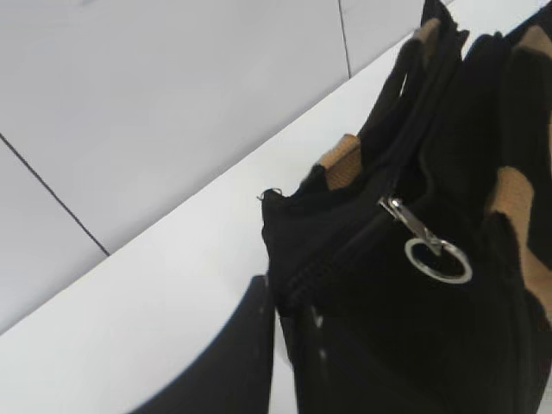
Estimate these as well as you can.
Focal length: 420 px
the point at (211, 32) z-depth = 18 in
depth to the point at (51, 57) = 14 in
the point at (96, 172) distance from viewpoint = 17 in
distance camera to the point at (86, 31) = 15 in
the point at (253, 185) depth from viewpoint = 19 in
depth to the point at (53, 313) = 17 in
